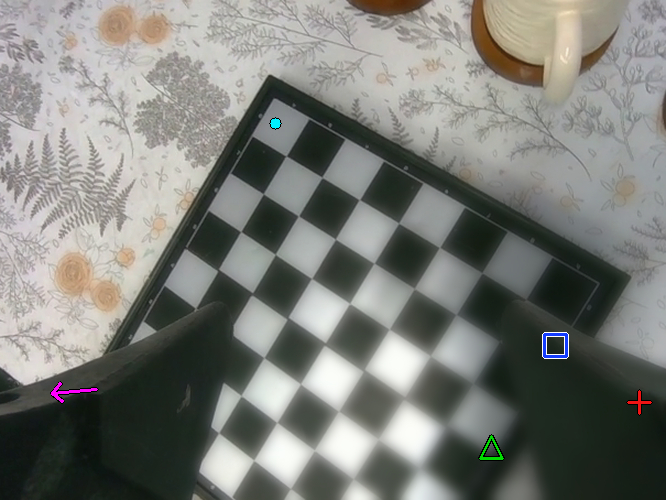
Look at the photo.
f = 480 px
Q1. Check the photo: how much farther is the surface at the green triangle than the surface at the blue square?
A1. 22.4 cm

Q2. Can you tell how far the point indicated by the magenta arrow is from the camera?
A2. 8.0 cm

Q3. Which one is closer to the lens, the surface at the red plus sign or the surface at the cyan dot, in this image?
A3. the surface at the red plus sign

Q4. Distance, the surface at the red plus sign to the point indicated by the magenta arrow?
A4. 9.4 cm

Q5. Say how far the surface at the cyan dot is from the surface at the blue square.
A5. 32.8 cm

